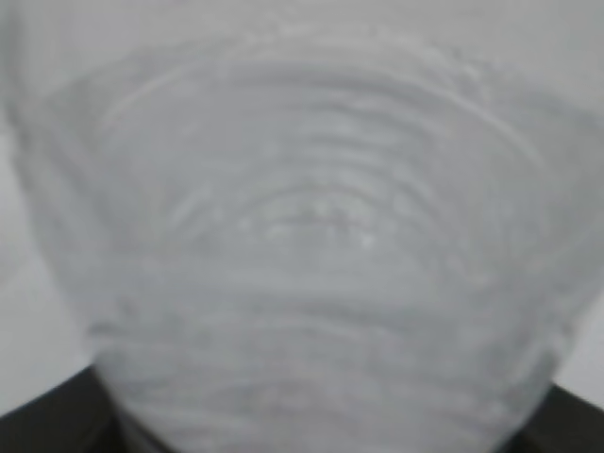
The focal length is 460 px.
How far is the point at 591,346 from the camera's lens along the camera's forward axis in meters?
0.310

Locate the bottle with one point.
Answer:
(302,244)

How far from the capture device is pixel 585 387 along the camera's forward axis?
0.282 metres

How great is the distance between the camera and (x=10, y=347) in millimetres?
302

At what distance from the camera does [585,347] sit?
30.9 centimetres

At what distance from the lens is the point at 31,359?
29.4 cm

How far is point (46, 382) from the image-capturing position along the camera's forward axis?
280 mm

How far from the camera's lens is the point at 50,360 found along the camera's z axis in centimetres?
29.4

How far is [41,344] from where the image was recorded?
0.996 ft
